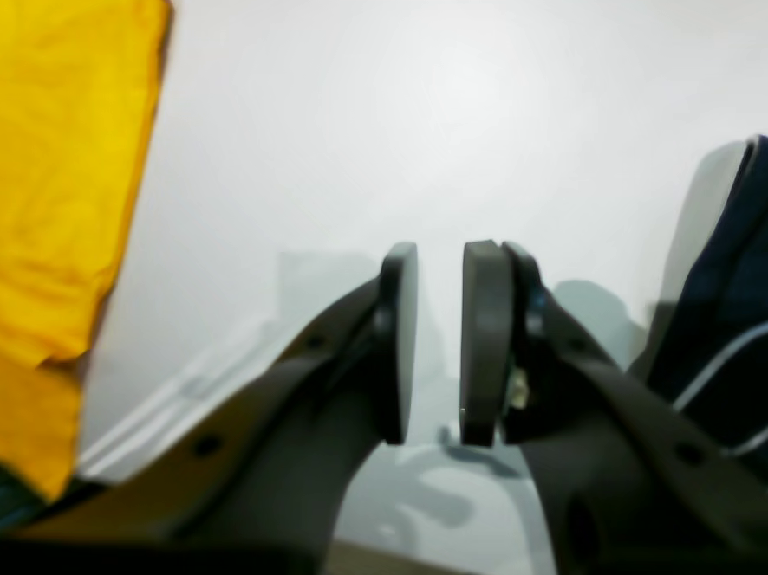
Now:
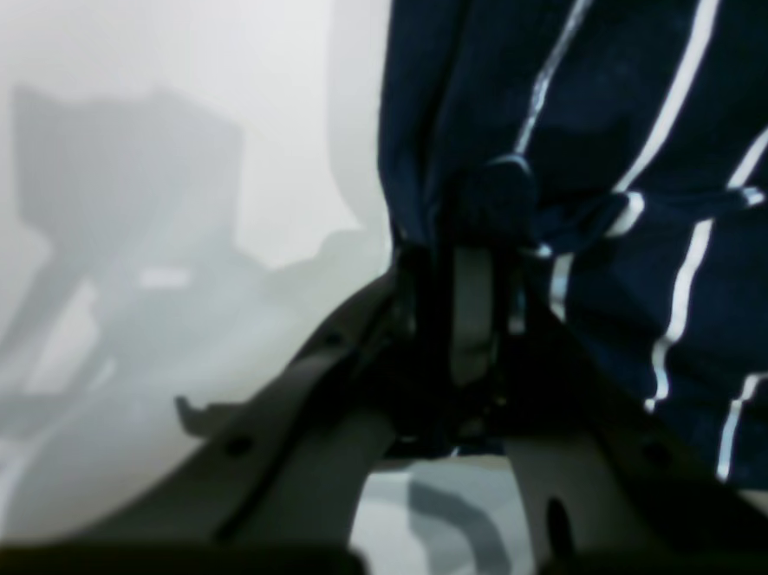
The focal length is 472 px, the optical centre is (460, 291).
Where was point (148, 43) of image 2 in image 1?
[406, 87]
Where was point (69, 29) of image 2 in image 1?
[373, 83]
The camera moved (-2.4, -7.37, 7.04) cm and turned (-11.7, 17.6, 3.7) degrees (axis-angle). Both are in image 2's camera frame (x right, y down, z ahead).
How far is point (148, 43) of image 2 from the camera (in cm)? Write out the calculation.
In image 1: (406, 87)
Lens distortion: small
Corrected for the turn = (406, 87) rotated by (11.7, -17.6, -3.7) degrees = (209, -60)
Shift in y = -60 − 43 = -103 px
Pixels from centre = -60 − 291 = -351 px
Depth = (focal length × move down − pixels from centre × move ahead) / shift = (472 × (-7.37) − (-351) × 7.04) / (-103) = (-3478.64 − (-2471.04)) / (-103) = -1007.6 / (-103) = 9.8 cm
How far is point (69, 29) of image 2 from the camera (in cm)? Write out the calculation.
In image 1: (373, 83)
Lens distortion: small
Corrected for the turn = (373, 83) rotated by (11.7, -17.6, -3.7) degrees = (162, -71)
Shift in y = -71 − 29 = -100 px
Pixels from centre = -71 − 291 = -362 px
Depth = (focal length × move down − pixels from centre × move ahead) / shift = (472 × (-7.37) − (-362) × 7.04) / (-100) = (-3478.64 − (-2548.48)) / (-100) = -930.16 / (-100) = 9.3 cm
